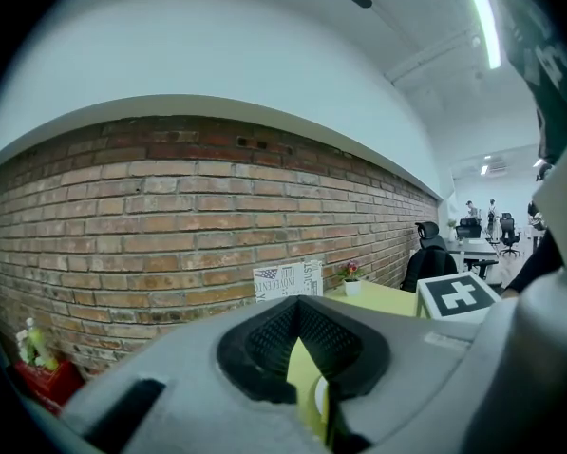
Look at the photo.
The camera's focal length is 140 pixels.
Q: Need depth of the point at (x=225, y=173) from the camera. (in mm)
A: 451mm
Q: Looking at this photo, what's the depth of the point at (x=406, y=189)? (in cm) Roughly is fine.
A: 106cm
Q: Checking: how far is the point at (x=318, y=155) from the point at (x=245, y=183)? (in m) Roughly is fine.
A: 0.37m
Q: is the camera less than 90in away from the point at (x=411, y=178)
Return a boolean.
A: true
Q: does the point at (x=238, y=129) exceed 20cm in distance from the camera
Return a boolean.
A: true
